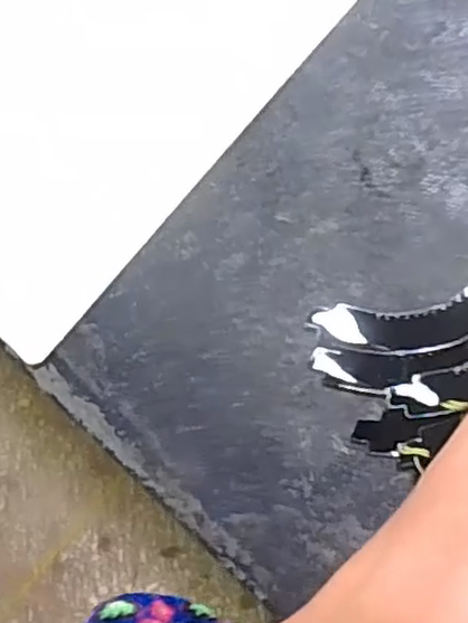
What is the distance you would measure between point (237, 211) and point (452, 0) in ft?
0.41

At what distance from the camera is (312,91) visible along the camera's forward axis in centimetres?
32.6

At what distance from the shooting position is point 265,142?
330 mm

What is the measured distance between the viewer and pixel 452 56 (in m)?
0.31

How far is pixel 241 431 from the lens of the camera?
1.055 feet

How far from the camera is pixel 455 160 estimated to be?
0.31 metres

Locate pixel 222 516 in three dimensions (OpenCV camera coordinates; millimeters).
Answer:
(-5, 92, 321)

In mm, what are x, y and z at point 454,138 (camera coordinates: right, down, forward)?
(94, -72, 308)

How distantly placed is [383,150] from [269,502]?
160 millimetres

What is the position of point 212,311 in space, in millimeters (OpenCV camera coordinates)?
(-8, 1, 329)

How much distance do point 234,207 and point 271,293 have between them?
1.64 inches

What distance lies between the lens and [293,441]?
1.025ft

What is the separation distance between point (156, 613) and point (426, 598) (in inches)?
4.33

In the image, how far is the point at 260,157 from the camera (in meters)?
0.33

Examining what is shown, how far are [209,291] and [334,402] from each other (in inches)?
2.92

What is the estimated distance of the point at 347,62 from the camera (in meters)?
0.32

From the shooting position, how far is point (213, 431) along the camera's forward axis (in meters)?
0.33
